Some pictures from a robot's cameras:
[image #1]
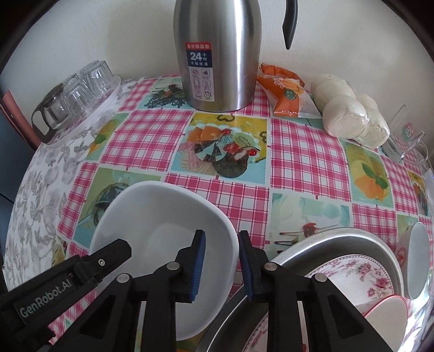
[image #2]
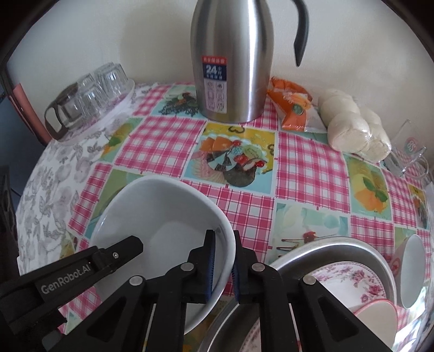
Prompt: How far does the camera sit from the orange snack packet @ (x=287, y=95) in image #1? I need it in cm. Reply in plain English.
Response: The orange snack packet @ (x=287, y=95) in image #1 sits about 20.6cm away.

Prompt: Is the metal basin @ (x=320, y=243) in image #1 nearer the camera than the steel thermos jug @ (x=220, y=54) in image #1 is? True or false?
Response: true

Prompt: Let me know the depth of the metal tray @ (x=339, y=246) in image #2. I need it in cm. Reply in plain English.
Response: 11.9cm or so.

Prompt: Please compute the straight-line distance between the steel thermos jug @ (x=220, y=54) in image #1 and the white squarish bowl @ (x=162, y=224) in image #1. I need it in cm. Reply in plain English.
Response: About 21.4cm apart.

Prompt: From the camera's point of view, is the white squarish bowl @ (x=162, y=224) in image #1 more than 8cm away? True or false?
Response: true

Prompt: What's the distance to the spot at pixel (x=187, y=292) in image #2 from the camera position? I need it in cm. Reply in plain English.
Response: Estimated at 6.2cm.

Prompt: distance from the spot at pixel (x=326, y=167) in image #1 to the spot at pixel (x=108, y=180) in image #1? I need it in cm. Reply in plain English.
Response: I'd say 30.4cm.

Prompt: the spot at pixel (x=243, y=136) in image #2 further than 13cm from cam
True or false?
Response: true

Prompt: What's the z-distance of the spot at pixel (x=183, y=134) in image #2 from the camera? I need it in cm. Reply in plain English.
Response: 25.3cm or so.

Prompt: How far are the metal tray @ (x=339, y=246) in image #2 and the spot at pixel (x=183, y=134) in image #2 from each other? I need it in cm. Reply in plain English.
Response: approx 25.8cm

